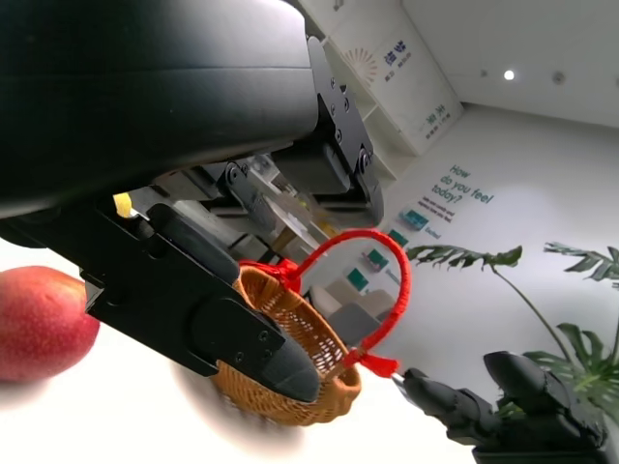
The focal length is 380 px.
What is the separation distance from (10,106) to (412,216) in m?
3.950

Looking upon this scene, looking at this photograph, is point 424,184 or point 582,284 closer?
point 582,284

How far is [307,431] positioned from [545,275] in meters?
2.847

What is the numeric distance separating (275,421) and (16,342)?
0.248 meters

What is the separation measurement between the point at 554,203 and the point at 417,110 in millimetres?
1722

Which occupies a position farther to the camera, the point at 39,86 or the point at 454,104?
the point at 454,104

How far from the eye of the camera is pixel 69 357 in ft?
0.720

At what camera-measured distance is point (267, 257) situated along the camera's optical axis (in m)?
3.272

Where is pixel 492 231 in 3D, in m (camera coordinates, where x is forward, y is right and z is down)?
(3.173, 1.479, -0.005)

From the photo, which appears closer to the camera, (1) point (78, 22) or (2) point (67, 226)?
(1) point (78, 22)

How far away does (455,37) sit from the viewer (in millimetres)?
3414

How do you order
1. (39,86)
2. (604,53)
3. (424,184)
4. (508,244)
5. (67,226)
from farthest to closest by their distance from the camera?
(424,184) → (508,244) → (604,53) → (67,226) → (39,86)

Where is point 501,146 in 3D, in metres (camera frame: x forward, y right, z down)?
(3.559, 1.743, -0.801)

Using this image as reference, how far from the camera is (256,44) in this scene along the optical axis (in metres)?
0.073

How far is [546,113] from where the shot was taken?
10.931 ft

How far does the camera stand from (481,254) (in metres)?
1.990

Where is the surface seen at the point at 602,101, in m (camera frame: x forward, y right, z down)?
(2.791, 2.114, -0.966)

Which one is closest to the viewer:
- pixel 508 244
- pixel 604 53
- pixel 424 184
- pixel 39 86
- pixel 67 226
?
pixel 39 86

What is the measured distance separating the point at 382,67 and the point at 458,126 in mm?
1041

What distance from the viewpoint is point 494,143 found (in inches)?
142.74

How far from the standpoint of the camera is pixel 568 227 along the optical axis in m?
2.779

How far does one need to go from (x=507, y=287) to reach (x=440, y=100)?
7.239 feet

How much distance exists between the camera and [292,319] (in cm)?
49.7
